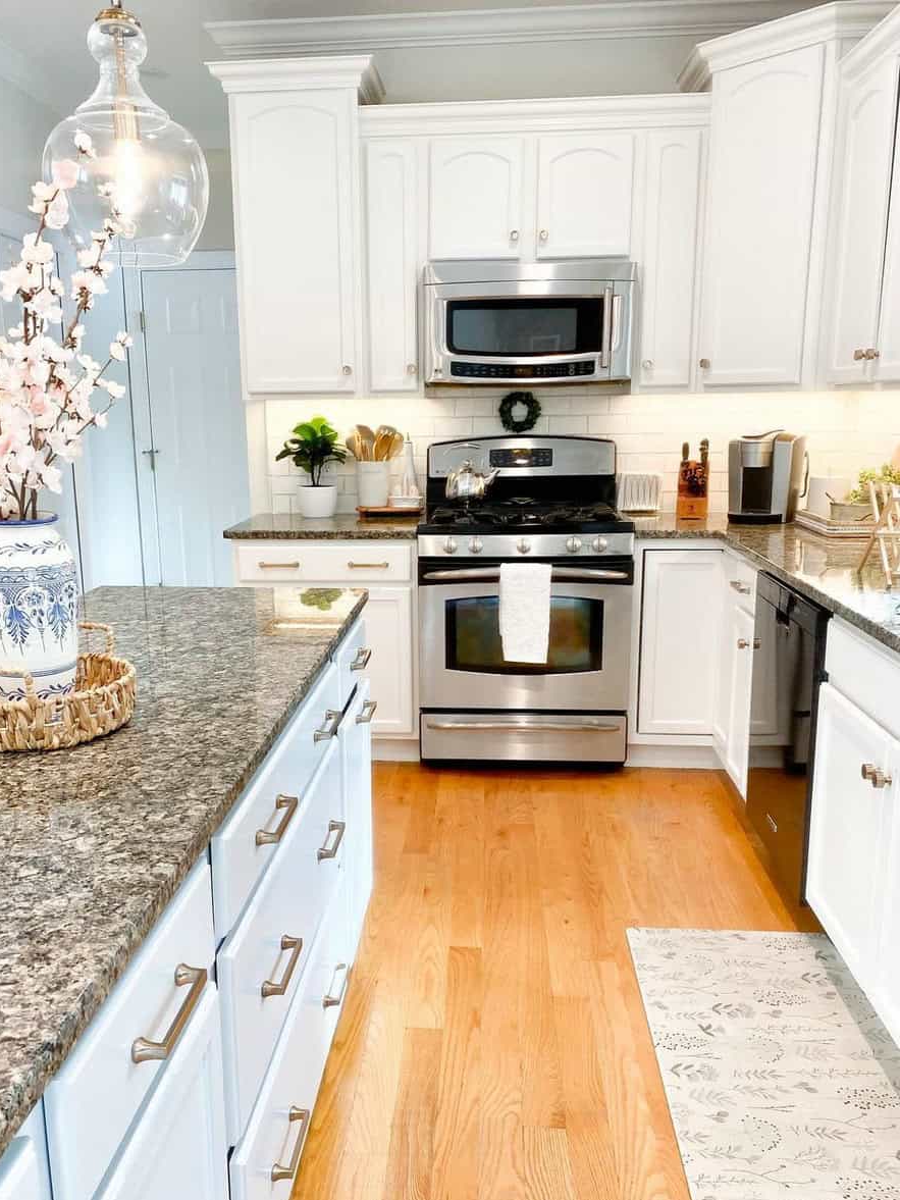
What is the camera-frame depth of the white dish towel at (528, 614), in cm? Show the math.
Edge pixels: (526, 563), (523, 665)
Real size across the view ≈ 36.2 cm
Size in pixels = √((526 − 523)² + (665 − 563)²) = 102 px
Focal length ≈ 1030 px
Depth = focal length × real size / size in pixels = 1030 × 36.2 / 102 = 365.5 cm
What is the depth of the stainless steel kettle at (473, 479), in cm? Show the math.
Edge pixels: (446, 479), (494, 479)
Real size across the view ≈ 18.9 cm
Size in pixels = 494 − 446 = 48 px
Depth = focal length × real size / size in pixels = 1030 × 18.9 / 48 = 405.6 cm
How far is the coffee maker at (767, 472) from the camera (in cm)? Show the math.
Edge pixels: (767, 432), (767, 524)
Real size across the view ≈ 33.7 cm
Size in pixels = 524 − 432 = 92 px
Depth = focal length × real size / size in pixels = 1030 × 33.7 / 92 = 377.3 cm
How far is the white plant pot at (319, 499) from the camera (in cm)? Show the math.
Edge pixels: (297, 501), (337, 501)
Real size across the view ≈ 16.0 cm
Size in pixels = 337 − 297 = 40 px
Depth = focal length × real size / size in pixels = 1030 × 16.0 / 40 = 412.0 cm
